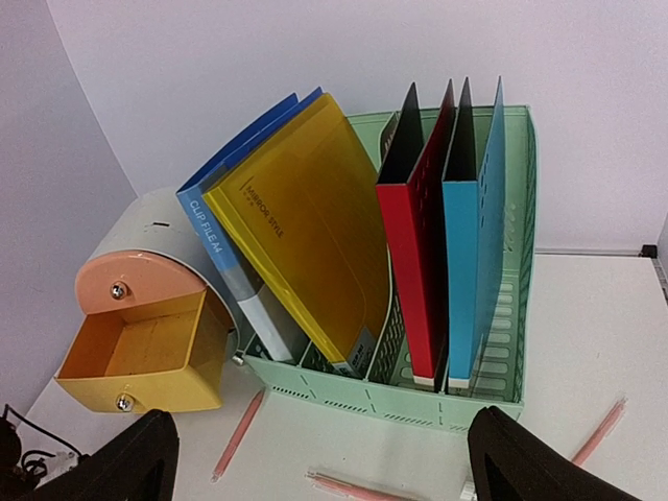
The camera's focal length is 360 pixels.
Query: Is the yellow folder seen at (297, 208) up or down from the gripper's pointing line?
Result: down
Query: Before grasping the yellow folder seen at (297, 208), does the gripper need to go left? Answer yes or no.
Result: Yes
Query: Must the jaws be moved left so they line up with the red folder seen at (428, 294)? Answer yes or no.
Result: No
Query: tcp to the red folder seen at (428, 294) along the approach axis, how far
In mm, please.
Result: 153
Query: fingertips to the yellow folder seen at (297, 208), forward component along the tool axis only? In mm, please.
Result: 259
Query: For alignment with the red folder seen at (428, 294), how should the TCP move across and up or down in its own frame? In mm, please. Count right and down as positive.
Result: (77, 54)
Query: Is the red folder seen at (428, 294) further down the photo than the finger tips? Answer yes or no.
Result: No
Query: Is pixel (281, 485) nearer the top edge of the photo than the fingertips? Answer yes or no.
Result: No
